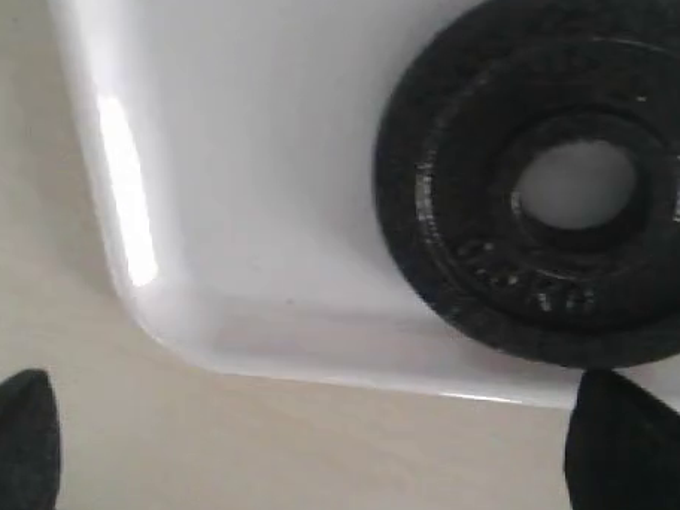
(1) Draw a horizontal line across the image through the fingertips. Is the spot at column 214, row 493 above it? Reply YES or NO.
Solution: NO
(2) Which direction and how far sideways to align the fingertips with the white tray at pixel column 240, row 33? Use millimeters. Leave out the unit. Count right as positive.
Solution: -17
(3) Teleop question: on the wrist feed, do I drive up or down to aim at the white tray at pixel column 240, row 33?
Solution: up
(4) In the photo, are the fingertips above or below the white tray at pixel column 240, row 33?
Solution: below
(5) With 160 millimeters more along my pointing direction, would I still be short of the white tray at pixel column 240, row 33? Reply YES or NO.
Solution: NO
